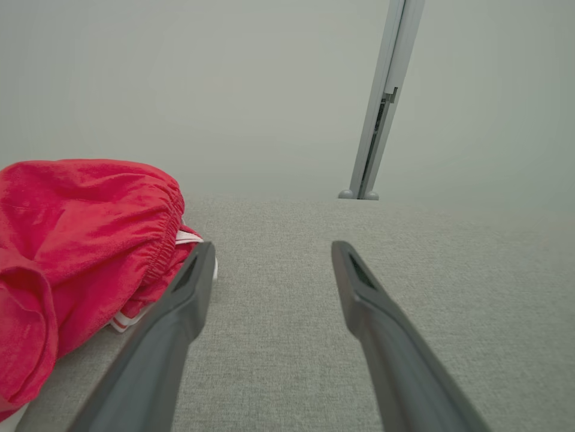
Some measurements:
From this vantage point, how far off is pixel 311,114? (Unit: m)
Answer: It's roughly 0.711 m from the lens.
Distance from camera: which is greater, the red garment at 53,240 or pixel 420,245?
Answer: Looks like pixel 420,245.
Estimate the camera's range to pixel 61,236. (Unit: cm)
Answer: Somewhere near 18.5 cm.
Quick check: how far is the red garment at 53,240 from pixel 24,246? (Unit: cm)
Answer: It comes to 3.7 cm.
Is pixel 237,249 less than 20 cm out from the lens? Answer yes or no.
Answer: No.
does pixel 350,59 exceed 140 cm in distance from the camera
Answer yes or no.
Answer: No.
